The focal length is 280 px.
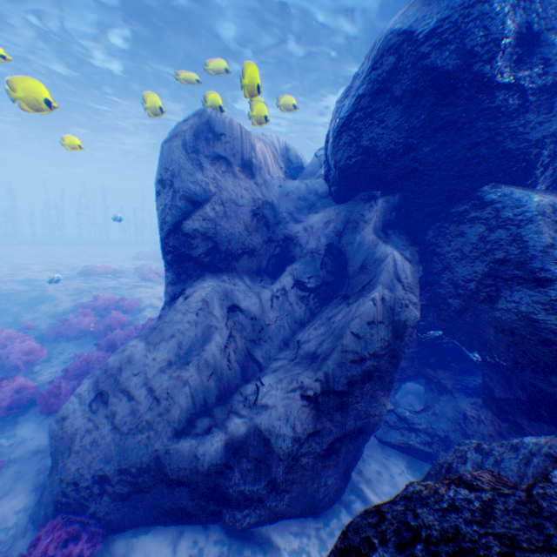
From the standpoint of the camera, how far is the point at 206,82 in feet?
58.3

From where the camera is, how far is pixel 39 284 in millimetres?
15688

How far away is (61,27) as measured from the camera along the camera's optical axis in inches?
526

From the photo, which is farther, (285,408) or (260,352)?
(260,352)

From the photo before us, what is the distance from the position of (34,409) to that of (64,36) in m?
17.5

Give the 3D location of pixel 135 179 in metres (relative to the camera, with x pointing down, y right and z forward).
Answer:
(-22.77, -33.00, 64.19)

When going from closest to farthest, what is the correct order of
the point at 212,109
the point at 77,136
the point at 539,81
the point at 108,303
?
the point at 539,81
the point at 212,109
the point at 108,303
the point at 77,136

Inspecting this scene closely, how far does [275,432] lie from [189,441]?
4.45ft

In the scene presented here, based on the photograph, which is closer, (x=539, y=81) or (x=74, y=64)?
(x=539, y=81)

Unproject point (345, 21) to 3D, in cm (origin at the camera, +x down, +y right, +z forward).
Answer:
(-1102, 289, 1193)

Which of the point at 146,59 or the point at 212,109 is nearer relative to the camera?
the point at 212,109

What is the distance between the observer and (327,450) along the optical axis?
4.46 m

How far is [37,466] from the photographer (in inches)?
240

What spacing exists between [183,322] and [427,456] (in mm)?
5808

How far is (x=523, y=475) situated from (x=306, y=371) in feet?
8.82

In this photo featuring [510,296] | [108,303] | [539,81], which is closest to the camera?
[510,296]

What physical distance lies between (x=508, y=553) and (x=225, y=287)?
5.23m

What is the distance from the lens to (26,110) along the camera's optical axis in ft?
16.3

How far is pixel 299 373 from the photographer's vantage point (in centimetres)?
459

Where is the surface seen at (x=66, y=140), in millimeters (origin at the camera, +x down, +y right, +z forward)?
(-2914, -4476, 5883)

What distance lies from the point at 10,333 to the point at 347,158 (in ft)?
43.6

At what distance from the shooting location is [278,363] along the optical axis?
5.23 meters

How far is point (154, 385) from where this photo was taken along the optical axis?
4.92 meters
